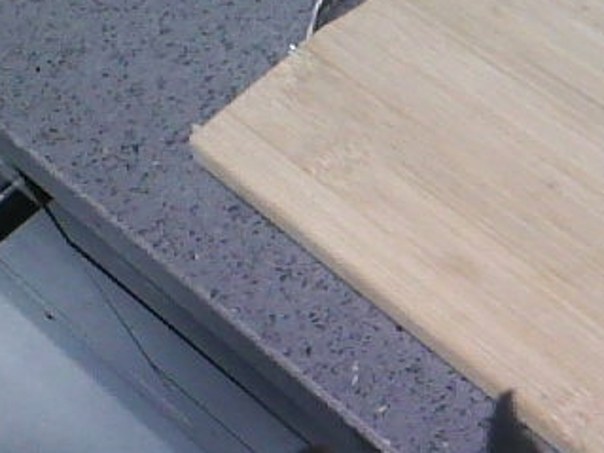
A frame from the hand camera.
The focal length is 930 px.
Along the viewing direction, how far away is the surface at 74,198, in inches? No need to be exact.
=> 16 inches.
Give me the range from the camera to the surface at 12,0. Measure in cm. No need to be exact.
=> 45 centimetres.
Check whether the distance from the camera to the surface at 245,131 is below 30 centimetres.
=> No.
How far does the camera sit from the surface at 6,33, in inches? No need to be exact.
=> 17 inches.
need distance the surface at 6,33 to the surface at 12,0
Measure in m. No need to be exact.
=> 0.02 metres.
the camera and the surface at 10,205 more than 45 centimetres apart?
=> Yes.
